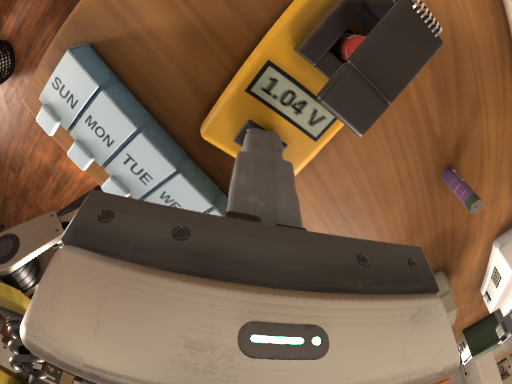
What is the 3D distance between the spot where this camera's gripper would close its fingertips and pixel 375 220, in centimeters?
14.0

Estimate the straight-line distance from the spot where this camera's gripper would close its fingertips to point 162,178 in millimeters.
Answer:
70

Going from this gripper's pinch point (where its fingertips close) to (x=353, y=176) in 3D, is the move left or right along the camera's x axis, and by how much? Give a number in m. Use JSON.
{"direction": "right", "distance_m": 0.074}

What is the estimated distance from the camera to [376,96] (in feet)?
0.252

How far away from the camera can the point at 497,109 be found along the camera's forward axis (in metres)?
0.142

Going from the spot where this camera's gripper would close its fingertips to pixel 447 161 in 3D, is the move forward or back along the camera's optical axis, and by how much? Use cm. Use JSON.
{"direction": "forward", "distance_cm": 2.7}

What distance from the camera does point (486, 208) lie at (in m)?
0.211

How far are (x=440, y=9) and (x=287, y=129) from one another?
14.1 cm

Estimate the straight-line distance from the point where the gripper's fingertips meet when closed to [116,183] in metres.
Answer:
0.104

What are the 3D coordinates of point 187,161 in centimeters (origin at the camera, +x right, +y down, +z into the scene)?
(-4.9, -2.2, 17.4)

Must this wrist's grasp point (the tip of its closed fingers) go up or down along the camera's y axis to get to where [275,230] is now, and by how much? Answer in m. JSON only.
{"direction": "down", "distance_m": 0.039}

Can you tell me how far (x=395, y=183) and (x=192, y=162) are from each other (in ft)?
0.543

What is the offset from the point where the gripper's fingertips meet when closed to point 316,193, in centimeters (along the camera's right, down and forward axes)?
(4.6, 3.0, 5.0)

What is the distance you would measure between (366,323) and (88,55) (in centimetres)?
19.2

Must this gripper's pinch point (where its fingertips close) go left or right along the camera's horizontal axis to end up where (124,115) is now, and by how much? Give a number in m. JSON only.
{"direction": "left", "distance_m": 0.082}

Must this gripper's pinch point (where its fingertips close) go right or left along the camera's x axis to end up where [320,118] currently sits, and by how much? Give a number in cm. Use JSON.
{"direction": "right", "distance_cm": 3.5}

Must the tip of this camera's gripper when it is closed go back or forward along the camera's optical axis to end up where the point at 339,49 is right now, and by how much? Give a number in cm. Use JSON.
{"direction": "back", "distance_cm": 4.7}

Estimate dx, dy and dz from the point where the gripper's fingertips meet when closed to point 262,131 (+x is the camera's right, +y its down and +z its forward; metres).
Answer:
(0.001, -0.006, -0.009)

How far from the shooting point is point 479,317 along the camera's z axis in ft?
1.554

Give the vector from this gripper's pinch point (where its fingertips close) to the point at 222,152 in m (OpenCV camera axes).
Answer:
(-0.027, 0.000, 0.028)
